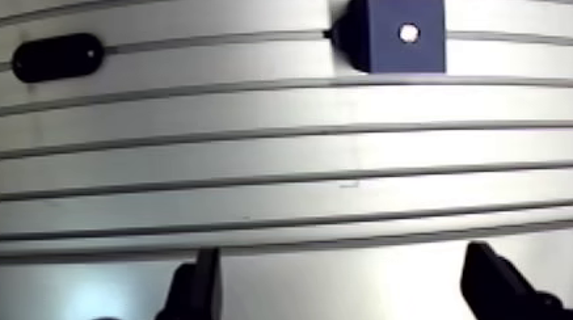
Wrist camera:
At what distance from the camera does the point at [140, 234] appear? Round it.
Estimated at 0.54 m.
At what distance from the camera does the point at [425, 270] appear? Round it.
Estimated at 0.56 m.
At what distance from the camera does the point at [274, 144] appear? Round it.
Estimated at 0.53 m.
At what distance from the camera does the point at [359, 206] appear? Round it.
Estimated at 0.55 m.
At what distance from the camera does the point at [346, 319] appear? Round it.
Estimated at 0.57 m.
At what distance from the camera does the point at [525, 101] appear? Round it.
Estimated at 0.53 m.
